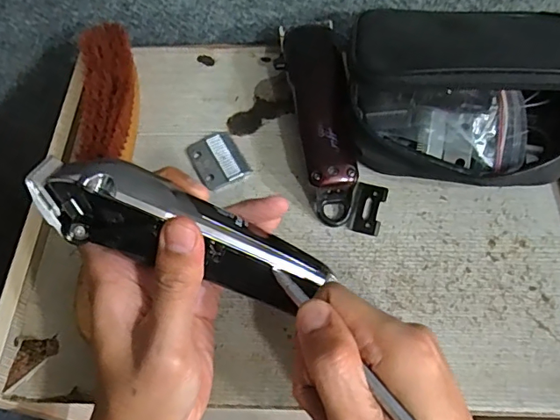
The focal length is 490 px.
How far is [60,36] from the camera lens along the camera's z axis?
1.561ft

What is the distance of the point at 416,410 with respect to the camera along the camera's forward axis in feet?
0.67

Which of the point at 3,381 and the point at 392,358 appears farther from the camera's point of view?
the point at 3,381

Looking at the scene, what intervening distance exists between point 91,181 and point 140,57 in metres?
0.24

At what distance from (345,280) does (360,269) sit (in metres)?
0.01

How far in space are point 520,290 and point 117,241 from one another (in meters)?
0.25

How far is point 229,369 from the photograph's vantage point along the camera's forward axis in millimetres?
305

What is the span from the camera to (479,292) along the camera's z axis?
0.32 metres

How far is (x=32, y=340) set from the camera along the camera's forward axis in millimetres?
328

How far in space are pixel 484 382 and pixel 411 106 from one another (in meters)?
0.19

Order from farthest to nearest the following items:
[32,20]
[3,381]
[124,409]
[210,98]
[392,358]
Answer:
[32,20], [210,98], [3,381], [124,409], [392,358]

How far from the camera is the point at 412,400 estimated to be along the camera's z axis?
0.20 m

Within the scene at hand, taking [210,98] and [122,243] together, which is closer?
[122,243]

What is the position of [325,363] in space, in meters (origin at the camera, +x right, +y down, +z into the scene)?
(0.019, 0.065, 0.206)

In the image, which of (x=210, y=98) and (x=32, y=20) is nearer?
(x=210, y=98)

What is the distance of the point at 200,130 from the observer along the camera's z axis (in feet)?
1.31

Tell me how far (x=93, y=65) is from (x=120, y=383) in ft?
0.86

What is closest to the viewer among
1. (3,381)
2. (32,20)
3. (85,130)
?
(3,381)

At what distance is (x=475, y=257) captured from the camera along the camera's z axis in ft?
1.10

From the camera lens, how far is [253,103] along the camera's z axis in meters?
0.41

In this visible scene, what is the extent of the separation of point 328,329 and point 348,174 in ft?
0.46

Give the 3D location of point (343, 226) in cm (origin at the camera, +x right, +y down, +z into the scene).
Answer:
(4.6, 1.2, 35.0)

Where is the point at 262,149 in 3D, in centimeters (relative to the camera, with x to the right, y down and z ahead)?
(-1.4, -4.8, 38.6)
